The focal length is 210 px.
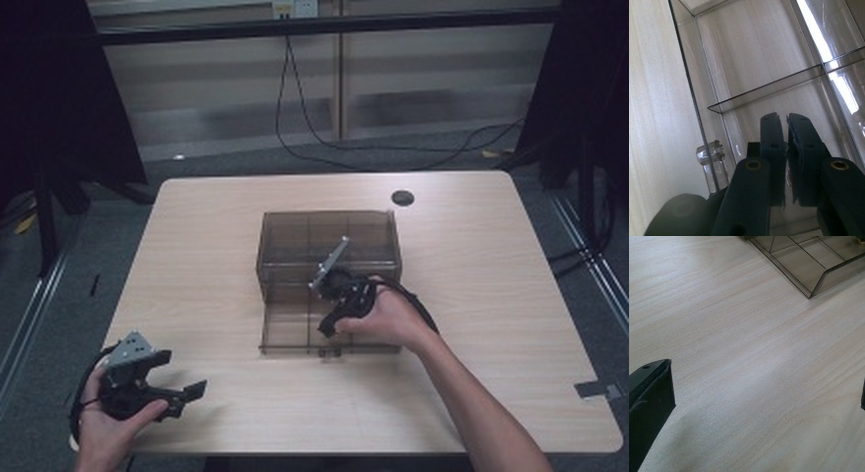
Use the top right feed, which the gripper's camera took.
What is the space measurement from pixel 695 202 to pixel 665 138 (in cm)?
9.2

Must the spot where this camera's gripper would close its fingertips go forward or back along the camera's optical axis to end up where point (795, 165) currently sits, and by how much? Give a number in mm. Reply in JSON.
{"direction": "back", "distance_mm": 30}

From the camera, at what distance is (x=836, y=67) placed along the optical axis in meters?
0.118

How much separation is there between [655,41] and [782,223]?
5.76 inches

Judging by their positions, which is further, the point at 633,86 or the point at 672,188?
the point at 633,86

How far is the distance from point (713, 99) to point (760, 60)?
0.124 feet

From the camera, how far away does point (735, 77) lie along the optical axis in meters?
0.135

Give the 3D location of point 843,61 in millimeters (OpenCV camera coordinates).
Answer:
(55, -32, 117)

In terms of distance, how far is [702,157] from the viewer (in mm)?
113

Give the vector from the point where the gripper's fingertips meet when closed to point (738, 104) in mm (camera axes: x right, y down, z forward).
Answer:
(-23, -15, 20)

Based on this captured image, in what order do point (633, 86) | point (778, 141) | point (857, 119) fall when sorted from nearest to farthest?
point (778, 141)
point (857, 119)
point (633, 86)

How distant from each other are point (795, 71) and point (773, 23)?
35 millimetres

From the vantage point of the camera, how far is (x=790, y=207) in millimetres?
114

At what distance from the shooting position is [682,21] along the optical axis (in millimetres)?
153

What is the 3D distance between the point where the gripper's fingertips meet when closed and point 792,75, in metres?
0.036

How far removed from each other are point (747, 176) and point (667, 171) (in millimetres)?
90

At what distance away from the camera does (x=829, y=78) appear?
4.65 inches

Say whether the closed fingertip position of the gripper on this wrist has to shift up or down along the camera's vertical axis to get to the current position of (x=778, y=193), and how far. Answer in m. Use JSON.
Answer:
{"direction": "down", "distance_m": 0.021}

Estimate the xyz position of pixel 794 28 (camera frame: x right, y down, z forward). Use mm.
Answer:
(29, -55, 129)

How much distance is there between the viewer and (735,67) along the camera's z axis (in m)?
0.136

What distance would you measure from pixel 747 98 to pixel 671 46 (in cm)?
6.8

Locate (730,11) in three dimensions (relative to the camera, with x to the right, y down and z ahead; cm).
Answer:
(-1.1, -7.1, 14.3)

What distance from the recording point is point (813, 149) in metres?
0.071

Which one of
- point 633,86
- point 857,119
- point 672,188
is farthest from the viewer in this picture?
point 633,86

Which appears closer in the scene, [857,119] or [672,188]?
[857,119]

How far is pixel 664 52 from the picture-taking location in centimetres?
15.3
